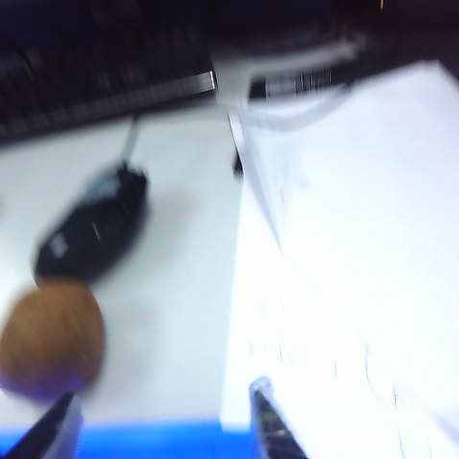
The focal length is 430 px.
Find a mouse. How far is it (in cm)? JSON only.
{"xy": [100, 225], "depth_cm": 28.9}
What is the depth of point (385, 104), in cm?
42.5
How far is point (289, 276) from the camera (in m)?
0.287
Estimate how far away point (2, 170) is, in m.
0.469
